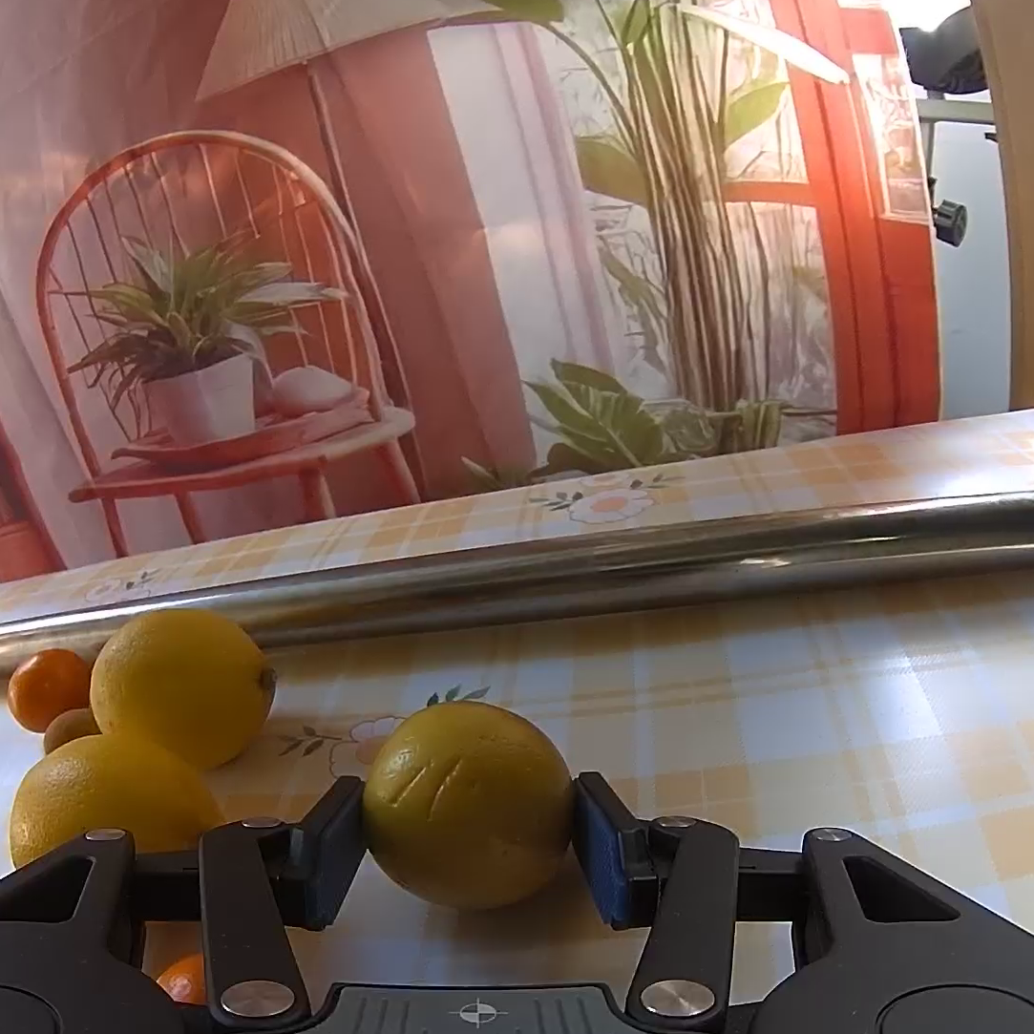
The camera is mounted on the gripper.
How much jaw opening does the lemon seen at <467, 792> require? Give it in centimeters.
Best guess: 4.0 cm.
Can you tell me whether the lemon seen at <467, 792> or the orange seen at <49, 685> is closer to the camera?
The closer one is the lemon.
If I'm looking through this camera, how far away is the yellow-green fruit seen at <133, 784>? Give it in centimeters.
It's about 15.9 cm away.
